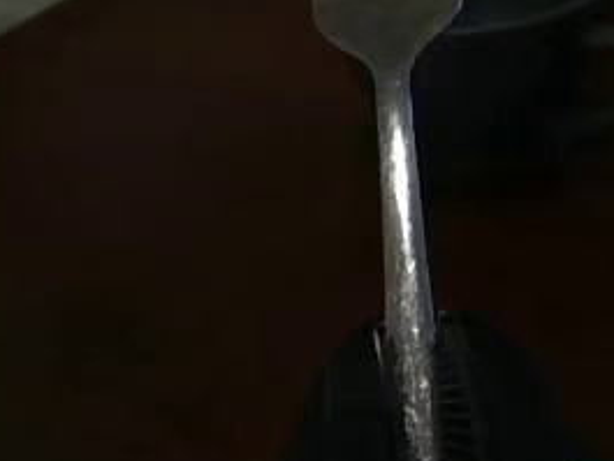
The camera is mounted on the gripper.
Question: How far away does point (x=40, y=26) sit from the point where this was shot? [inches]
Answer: 19.4 inches

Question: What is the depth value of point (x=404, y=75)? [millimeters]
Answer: 127 millimeters

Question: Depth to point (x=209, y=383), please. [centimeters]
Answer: 24.5 centimeters

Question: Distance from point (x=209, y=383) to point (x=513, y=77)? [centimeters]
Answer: 12.1 centimeters

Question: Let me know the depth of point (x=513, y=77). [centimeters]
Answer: 26.6 centimeters

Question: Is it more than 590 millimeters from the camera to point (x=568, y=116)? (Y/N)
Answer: N

